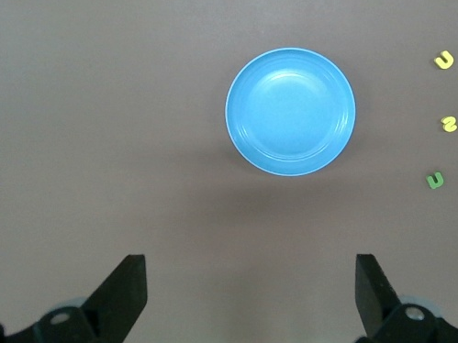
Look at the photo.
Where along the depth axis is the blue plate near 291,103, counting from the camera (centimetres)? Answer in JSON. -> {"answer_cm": 55.9}
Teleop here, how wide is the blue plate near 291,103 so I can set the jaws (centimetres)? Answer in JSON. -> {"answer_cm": 19.7}
